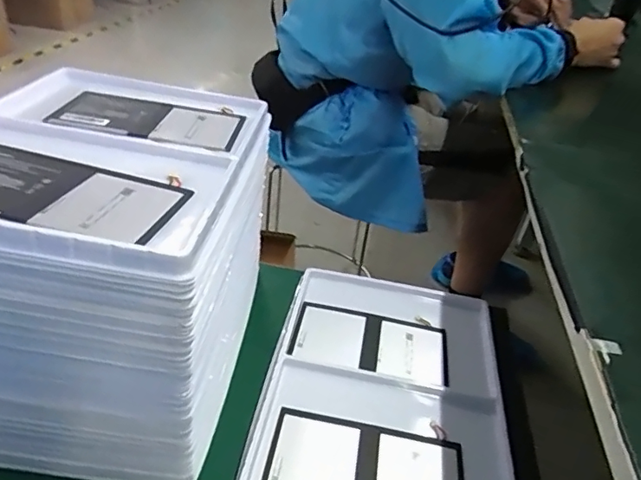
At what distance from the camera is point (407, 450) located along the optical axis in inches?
19.33

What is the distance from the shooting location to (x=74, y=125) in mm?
471

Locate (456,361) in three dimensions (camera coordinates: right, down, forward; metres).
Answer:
(0.176, 0.157, 0.665)

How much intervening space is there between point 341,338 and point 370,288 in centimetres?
9.5

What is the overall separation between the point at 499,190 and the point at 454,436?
74.7cm

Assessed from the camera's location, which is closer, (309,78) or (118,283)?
(118,283)

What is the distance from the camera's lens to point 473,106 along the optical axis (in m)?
1.268

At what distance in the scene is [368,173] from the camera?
1.016 m

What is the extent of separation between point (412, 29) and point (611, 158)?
14.36 inches

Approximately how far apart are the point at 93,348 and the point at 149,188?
0.412 ft

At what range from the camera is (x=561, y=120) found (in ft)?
2.808

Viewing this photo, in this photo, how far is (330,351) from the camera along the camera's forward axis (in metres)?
0.568

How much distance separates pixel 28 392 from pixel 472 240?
1.306 metres

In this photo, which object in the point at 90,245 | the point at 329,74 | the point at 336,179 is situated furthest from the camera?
the point at 336,179

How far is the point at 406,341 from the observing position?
594 mm

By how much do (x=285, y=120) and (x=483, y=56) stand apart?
0.475 meters

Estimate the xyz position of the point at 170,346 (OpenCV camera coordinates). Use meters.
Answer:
(-0.102, 0.072, 0.349)

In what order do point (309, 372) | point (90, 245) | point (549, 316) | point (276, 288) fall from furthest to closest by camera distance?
point (549, 316) → point (276, 288) → point (309, 372) → point (90, 245)

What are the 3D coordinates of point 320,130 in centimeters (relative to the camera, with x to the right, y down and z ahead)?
(-0.1, -21.5, 101.2)

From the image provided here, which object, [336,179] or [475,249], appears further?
[475,249]

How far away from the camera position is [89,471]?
431 mm

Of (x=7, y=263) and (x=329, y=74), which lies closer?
(x=7, y=263)

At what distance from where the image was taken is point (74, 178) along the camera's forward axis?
15.52 inches
